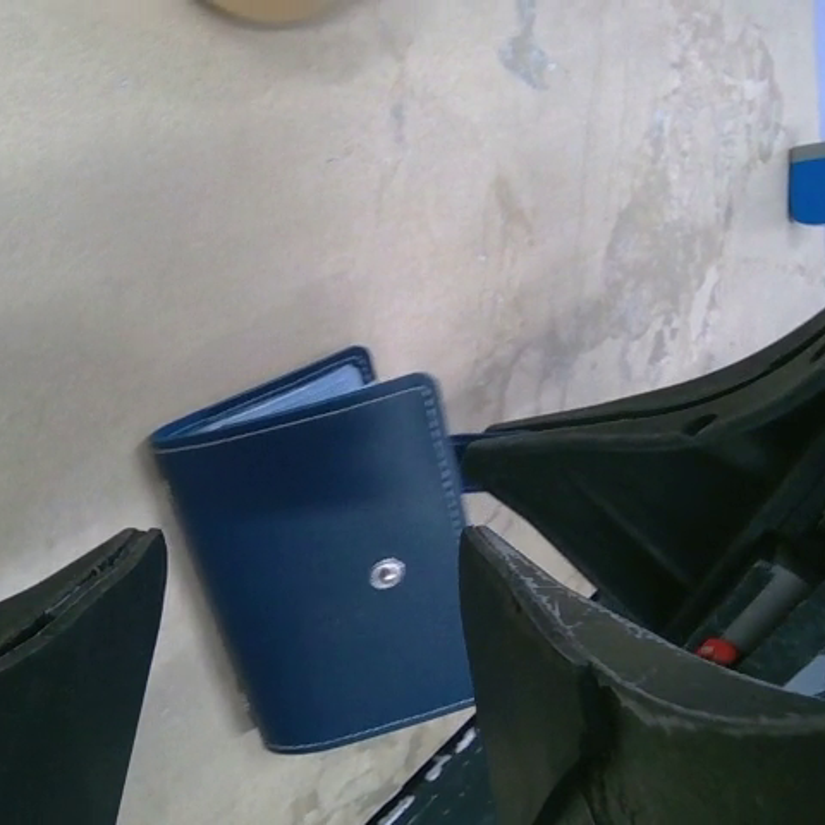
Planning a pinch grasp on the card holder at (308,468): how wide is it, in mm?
75 millimeters

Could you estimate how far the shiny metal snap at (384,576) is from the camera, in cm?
20.0 centimeters

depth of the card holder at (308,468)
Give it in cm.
19.2 centimeters

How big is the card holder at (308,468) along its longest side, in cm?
10.8 centimeters

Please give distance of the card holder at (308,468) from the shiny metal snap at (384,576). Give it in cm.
3.7 centimeters

